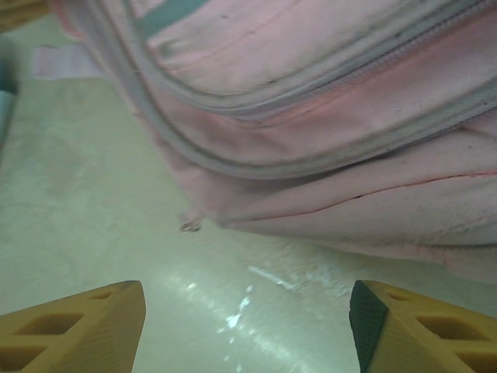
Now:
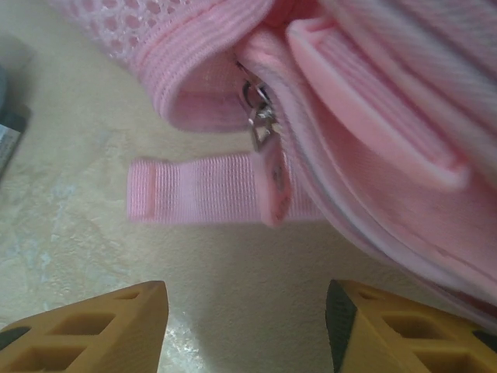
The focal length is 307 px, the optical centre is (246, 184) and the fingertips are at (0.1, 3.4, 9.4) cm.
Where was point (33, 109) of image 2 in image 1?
[21, 80]
